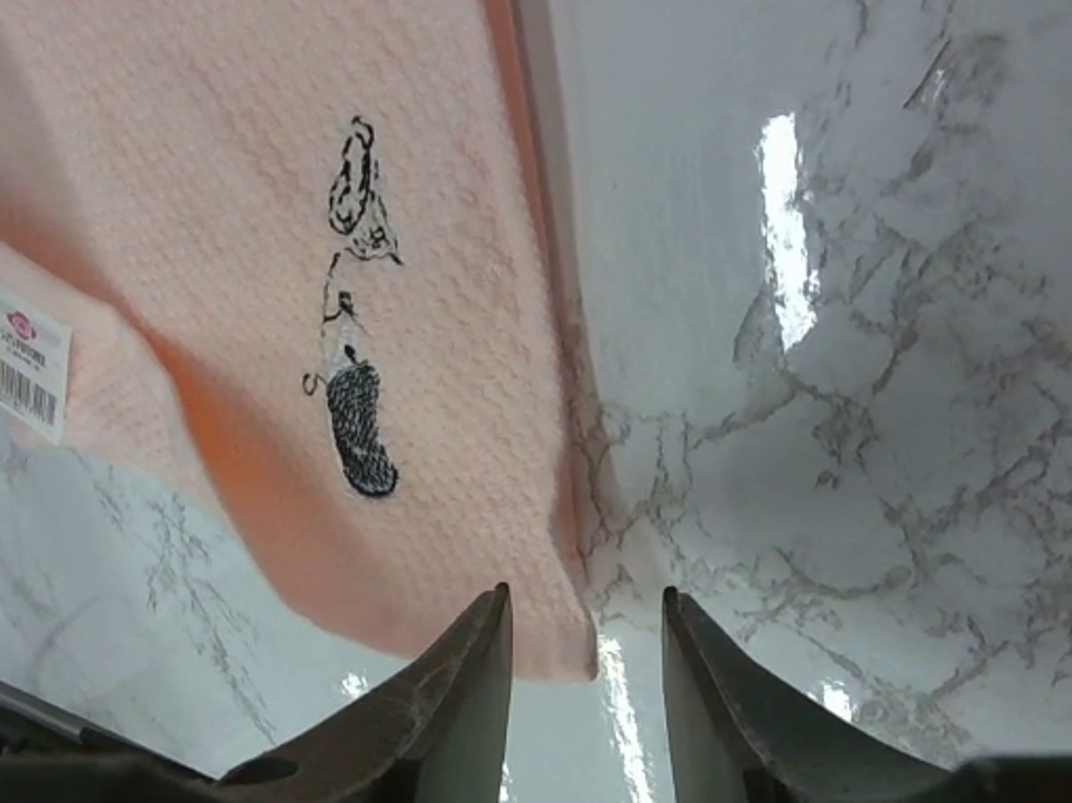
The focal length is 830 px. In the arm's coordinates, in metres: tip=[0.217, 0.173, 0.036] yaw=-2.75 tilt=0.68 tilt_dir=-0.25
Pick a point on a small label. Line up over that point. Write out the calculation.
Small label: pixel (26, 345)
Going straight down, the gripper lands at: (657, 543)
Error right in the picture ≈ -0.194 m
Error up in the picture ≈ 0.018 m
Picture right, in the arm's axes = (cos(yaw), sin(yaw)) = (cos(-2.75), sin(-2.75)) = (-0.924, -0.382)
Picture up, in the arm's axes = (-sin(yaw), cos(yaw)) = (0.382, -0.924)
Move = error right × picture right + error up × picture up = -0.194 × (-0.924, -0.382) + 0.018 × (0.382, -0.924) = (0.186, 0.057) m
Target = tip + move = (0.217, 0.173) + (0.186, 0.057) = (0.403, 0.230) m
Distance to move = √(0.186² + 0.057²) = 0.195 m
Lined up to begin with (within 0.02 m)? 0.195 ≥ 0.02, so no
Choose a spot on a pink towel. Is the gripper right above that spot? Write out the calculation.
Pink towel: pixel (259, 192)
Going straight down, the gripper lands at: (657, 543)
Error right in the picture ≈ -0.094 m
Error up in the picture ≈ 0.064 m
Picture right, in the arm's axes = (cos(yaw), sin(yaw)) = (cos(-2.75), sin(-2.75)) = (-0.924, -0.382)
Picture up, in the arm's axes = (-sin(yaw), cos(yaw)) = (0.382, -0.924)
Move = error right × picture right + error up × picture up = -0.094 × (-0.924, -0.382) + 0.064 × (0.382, -0.924) = (0.111, -0.023) m
Target = tip + move = (0.217, 0.173) + (0.111, -0.023) = (0.328, 0.150) m
Distance to move = √(0.111² + (-0.023)²) = 0.113 m
Lined up (within 0.02 m)? 0.113 ≥ 0.02, so no
